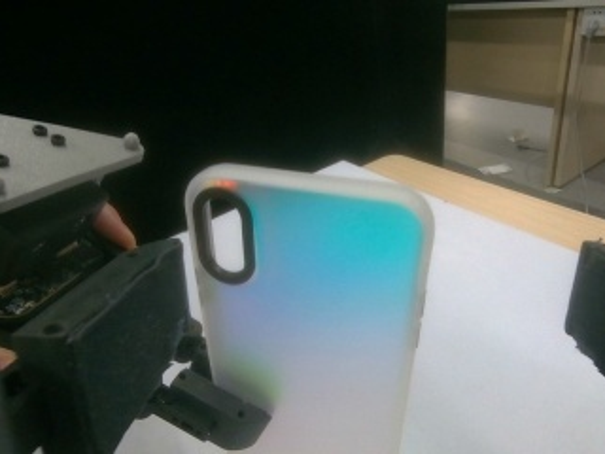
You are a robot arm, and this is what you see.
Question: So which is further, pixel (581,57) or the teal-to-pink sheen at (316,313)?
Options: pixel (581,57) | the teal-to-pink sheen at (316,313)
Answer: pixel (581,57)

Question: Estimate, in the real 3D scene, the distance from the teal-to-pink sheen at (316,313) to pixel (74,226).
Options: 0.049 m | 0.103 m
Answer: 0.103 m

Question: Would you say pixel (74,226) is behind pixel (329,222), depth-wise, from the camera's view?
Options: Yes | No
Answer: Yes

Question: How far does the camera sit from pixel (564,192)?
Options: 0.855 m | 0.466 m | 0.254 m | 1.568 m
Answer: 1.568 m

Question: How far off is pixel (322,407) from whoever took this picture?
Options: 0.148 m | 0.284 m | 0.546 m | 1.050 m
Answer: 0.148 m

Question: I'm trying to figure out how much farther back pixel (573,220) is than pixel (324,260). Any idea?
Options: 0.582 m | 0.148 m | 0.293 m | 1.156 m
Answer: 0.293 m

Question: So how far is pixel (581,57) from pixel (322,407)?
Options: 0.951 m | 1.644 m
Answer: 1.644 m

